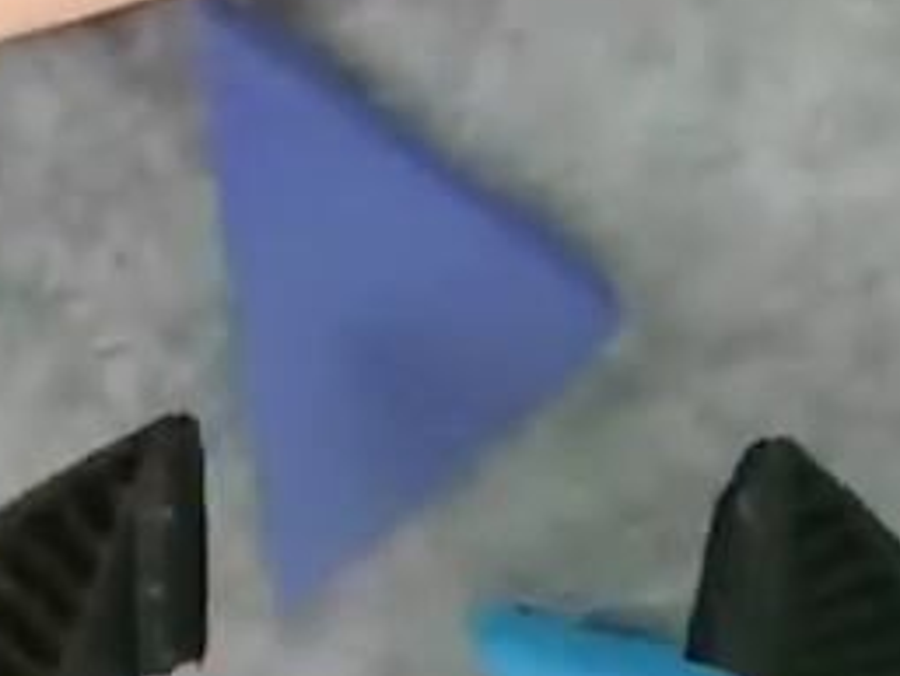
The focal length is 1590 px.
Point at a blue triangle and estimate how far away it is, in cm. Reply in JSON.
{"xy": [411, 313], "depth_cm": 15.4}
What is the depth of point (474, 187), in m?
0.148
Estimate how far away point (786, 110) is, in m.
0.145
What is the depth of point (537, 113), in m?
0.146
